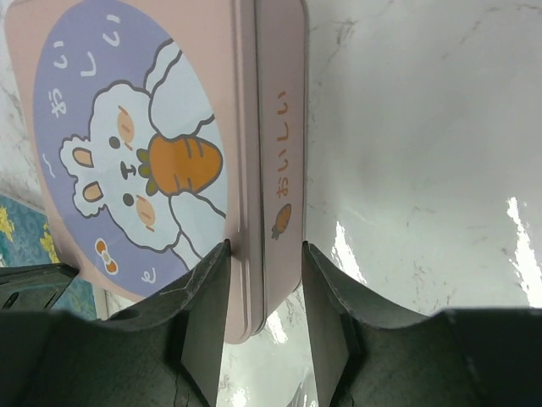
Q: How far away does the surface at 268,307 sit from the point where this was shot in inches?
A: 6.6 inches
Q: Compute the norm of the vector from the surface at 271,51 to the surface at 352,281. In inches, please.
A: 3.8 inches
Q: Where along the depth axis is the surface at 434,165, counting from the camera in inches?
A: 6.1 inches
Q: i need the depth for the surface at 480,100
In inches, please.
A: 5.4 inches
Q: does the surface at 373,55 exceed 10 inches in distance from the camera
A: nope
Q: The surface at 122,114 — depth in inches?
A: 6.5 inches
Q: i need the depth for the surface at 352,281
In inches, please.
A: 3.9 inches
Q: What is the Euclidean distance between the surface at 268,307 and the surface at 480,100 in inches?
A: 5.3 inches
